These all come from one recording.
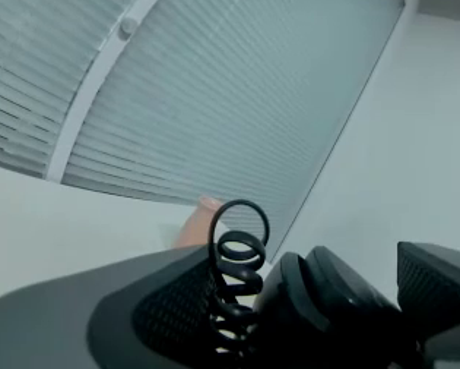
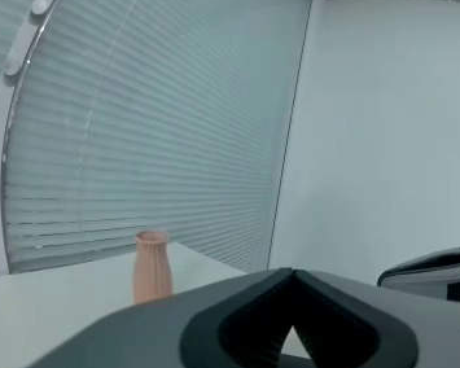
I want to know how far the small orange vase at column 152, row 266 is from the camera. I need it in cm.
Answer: 24.8
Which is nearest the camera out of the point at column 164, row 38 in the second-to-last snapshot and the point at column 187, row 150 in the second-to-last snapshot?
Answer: point at column 164, row 38 in the second-to-last snapshot
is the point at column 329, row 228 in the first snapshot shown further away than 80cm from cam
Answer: Yes.
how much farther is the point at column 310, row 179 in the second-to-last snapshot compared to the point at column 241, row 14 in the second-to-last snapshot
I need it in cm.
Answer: 68.7
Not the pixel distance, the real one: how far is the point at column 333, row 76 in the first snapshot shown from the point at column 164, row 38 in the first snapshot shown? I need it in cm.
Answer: 75.2
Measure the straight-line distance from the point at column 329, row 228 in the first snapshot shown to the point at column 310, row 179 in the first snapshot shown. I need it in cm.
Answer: 29.4
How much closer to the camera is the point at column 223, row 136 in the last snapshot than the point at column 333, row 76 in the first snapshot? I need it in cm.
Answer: 14.0
